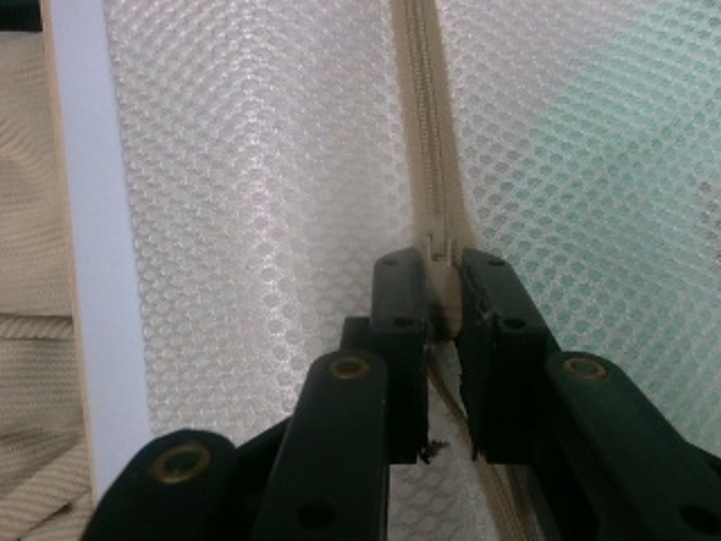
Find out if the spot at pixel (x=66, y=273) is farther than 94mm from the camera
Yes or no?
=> Yes.
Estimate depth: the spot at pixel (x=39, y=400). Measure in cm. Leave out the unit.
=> 19.6
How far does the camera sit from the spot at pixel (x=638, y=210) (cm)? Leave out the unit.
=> 12.4
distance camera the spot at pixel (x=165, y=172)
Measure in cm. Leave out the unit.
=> 12.9
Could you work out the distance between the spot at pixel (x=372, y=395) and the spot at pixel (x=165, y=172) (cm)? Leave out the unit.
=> 9.3
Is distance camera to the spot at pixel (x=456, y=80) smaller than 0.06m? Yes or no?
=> No.
